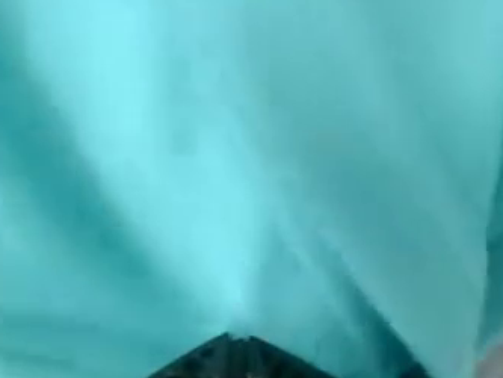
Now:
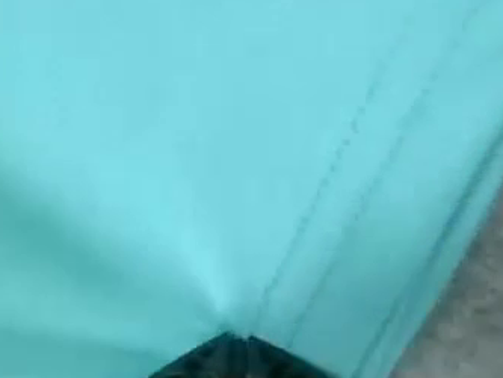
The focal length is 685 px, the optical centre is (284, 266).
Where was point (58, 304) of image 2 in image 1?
[116, 309]
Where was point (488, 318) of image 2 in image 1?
out of view
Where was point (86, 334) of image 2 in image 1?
[137, 342]
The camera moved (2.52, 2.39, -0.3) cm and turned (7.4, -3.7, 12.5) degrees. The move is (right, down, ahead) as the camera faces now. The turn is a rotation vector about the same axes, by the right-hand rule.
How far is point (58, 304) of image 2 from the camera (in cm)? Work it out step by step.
Same point in image 1: (116, 309)
Lens distortion: small
With the camera's turn undone = (116, 309) rotated by (-7.4, 3.7, -12.5) degrees = (182, 428)
Shift in x = 182 - 58 = 124 px
Pixels from centre = 182 - 284 = -102 px
Depth = (focal length * move right - pixels from centre * move ahead) / shift = (685 * 2.52 - (-102) * (-0.3)) / 124 = (1726.2 - 30.6) / 124 = 1695.6 / 124 = 13.7 cm
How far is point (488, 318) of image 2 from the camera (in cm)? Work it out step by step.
Same point in image 1: out of view, so can't triangulate
Depth by eye: about 13.7 cm
